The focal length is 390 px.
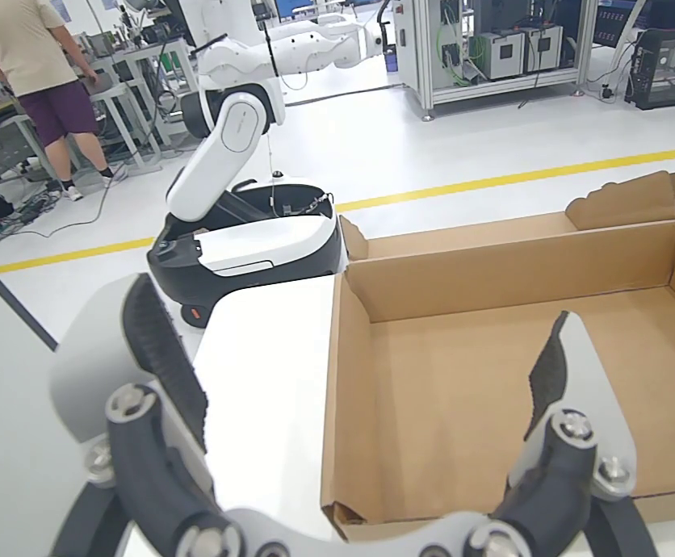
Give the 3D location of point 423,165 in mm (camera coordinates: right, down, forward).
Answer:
(517, -675, 2317)

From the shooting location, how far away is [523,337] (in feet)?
1.103

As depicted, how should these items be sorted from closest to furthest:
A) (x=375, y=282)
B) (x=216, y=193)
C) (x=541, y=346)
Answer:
(x=541, y=346)
(x=375, y=282)
(x=216, y=193)

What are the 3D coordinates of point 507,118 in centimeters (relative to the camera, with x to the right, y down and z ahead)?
(117.0, -110.5, 262.1)

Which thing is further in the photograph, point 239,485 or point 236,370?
point 236,370

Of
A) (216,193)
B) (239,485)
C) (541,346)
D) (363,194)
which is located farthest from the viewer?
(363,194)

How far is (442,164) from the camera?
7.493 feet

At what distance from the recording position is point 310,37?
0.979m

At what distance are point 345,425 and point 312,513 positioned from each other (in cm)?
8.1

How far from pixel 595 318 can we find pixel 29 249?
10.525 feet

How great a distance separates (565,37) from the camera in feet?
9.056

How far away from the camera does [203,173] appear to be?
1.311 meters

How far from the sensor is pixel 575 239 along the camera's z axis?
0.339 m

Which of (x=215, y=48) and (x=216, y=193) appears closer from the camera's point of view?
(x=215, y=48)

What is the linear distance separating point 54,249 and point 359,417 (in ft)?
9.496

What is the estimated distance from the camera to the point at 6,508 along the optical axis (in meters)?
0.409

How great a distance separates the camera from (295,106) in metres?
3.728

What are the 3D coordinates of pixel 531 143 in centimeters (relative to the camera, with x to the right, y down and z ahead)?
(117.1, -81.7, 228.4)

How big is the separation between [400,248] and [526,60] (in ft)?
9.551

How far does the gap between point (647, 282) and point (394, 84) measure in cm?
390.1

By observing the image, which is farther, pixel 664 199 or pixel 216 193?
pixel 216 193

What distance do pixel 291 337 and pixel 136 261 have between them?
2.040 m

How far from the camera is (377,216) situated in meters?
1.971
